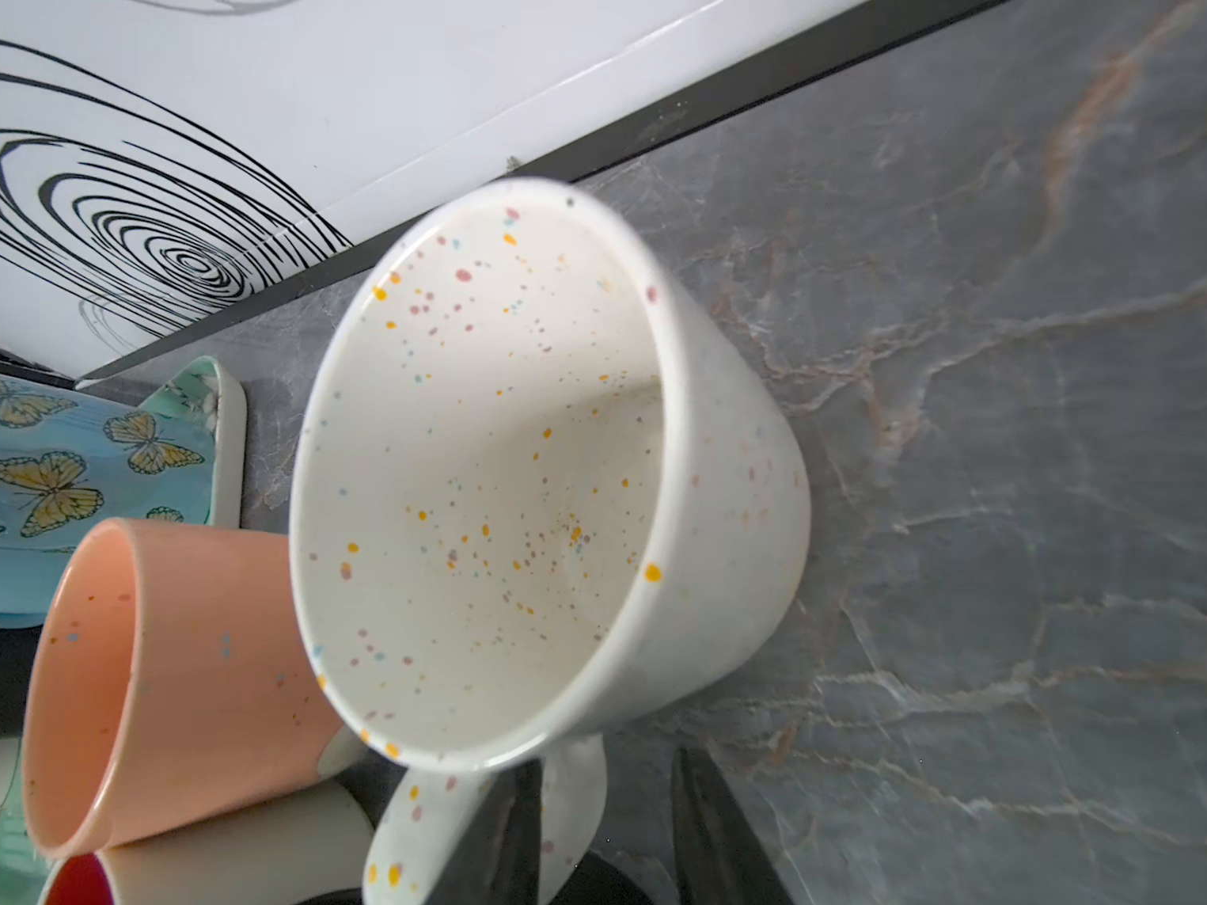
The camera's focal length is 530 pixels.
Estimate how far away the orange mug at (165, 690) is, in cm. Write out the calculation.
Actual size ~ 8.9 cm
Edges: (112, 519), (205, 817)
Size in pixels = sqrt((205 - 112)**2 + (817 - 519)**2) = 312 px
Distance = focal length * actual size / size in pixels = 530 * 8.9 / 312 = 15.1 cm
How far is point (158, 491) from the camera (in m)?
0.308
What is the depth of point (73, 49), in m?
0.237
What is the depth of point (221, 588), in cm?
15.8
